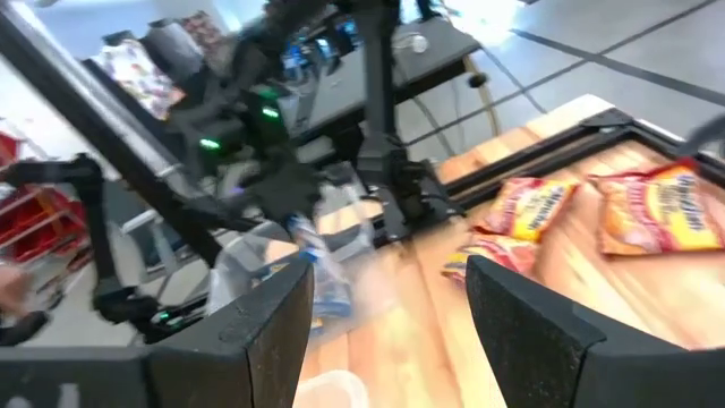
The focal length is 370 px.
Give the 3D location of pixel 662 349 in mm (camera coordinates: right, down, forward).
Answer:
(47, 22, 57)

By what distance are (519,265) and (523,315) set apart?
0.427 metres

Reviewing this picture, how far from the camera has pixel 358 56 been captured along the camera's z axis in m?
1.274

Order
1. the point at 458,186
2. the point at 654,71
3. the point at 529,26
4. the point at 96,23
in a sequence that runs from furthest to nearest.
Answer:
the point at 96,23 → the point at 529,26 → the point at 654,71 → the point at 458,186

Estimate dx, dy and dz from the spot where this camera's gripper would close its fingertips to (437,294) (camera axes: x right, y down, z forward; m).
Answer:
(0.104, 0.108, 0.425)

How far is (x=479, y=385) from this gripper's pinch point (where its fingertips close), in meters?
0.373

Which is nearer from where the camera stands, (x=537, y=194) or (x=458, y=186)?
(x=537, y=194)

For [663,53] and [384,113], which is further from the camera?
[663,53]

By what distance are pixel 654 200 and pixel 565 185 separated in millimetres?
113

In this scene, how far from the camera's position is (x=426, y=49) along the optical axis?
97.5cm

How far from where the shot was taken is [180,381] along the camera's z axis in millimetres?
39

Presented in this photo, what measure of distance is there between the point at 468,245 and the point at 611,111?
37.2 centimetres

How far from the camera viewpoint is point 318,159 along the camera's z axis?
96.5 cm

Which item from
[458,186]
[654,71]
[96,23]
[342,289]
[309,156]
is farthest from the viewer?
[96,23]

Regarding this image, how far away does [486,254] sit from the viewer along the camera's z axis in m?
0.486

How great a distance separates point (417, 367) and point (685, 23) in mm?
3082

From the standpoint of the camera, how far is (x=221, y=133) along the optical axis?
407 millimetres

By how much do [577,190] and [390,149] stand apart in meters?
0.290

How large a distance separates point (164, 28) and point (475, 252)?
5.635m

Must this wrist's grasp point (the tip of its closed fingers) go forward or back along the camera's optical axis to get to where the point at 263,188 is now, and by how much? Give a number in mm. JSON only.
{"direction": "forward", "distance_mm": 333}

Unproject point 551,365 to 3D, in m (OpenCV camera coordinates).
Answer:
(0.036, 0.030, 0.068)

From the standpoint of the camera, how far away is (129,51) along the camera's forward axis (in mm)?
4153

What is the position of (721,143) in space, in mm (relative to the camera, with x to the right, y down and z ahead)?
(481, -85, 485)

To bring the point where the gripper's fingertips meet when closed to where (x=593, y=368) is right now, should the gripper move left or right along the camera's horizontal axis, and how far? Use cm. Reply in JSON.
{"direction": "right", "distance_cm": 2.6}

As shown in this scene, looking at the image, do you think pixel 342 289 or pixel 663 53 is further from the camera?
pixel 663 53

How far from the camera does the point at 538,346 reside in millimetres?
71

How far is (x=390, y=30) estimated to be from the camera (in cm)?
54.8
